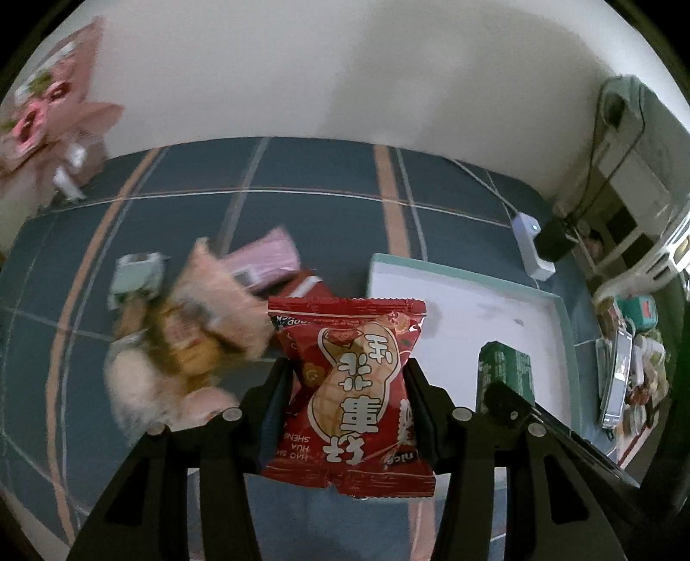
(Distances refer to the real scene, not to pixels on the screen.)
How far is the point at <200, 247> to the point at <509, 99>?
About 55.4 cm

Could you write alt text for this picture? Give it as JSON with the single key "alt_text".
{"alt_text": "A black gripper holding a red snack packet with a peanut picture above a table, with a pile of assorted items to the left and a white tray to the right."}

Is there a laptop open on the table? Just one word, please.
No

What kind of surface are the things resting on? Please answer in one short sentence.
They are on a table covered with a dark blue cloth patterned with stripes.

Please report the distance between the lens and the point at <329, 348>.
About 10.1 cm

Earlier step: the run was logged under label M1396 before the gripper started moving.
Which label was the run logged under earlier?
Label M1396

